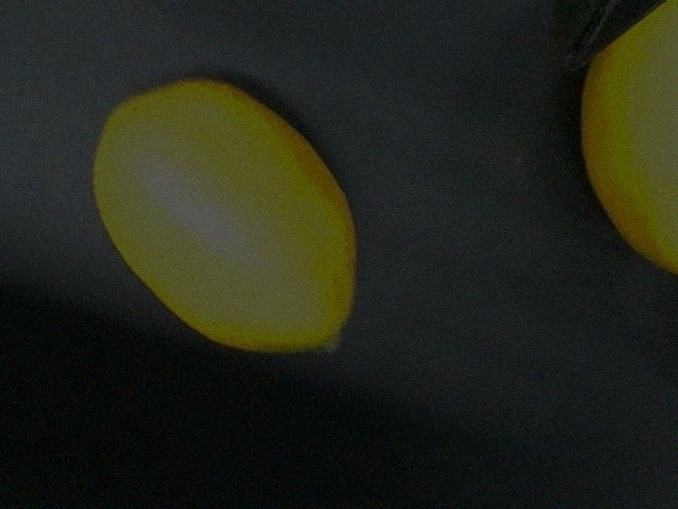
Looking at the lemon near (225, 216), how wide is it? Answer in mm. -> Something like 60 millimetres.
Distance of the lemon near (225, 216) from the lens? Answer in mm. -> 187 millimetres.
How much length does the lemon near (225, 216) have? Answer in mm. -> I'd say 85 millimetres.
